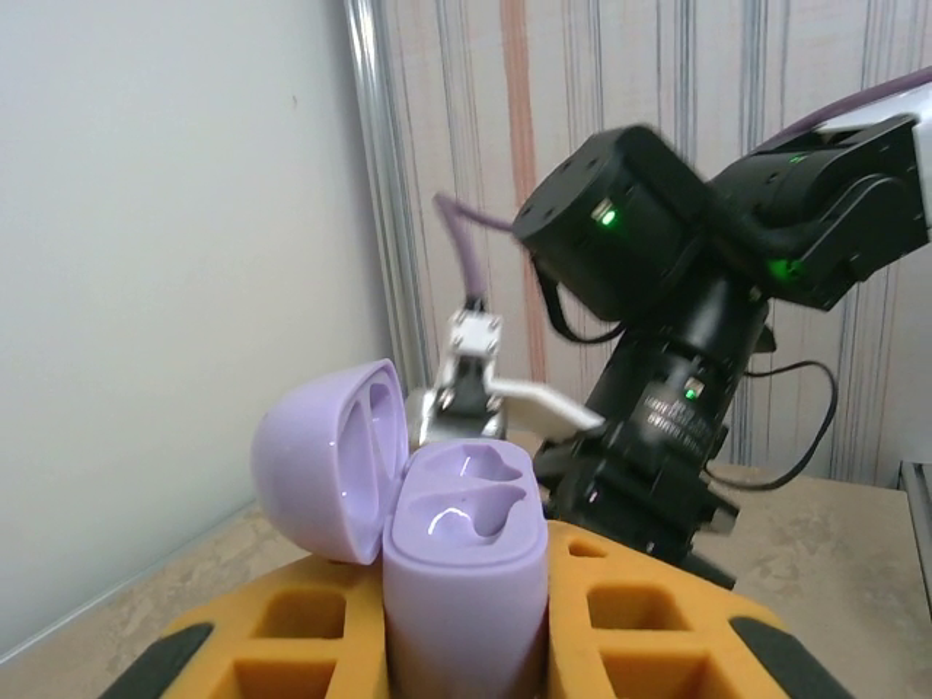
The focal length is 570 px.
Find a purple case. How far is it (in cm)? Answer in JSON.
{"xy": [463, 539], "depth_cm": 7.0}
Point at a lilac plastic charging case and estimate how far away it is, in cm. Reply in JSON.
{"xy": [331, 444], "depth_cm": 6.8}
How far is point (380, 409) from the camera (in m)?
0.093
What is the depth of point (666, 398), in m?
0.237
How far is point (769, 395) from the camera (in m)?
0.746
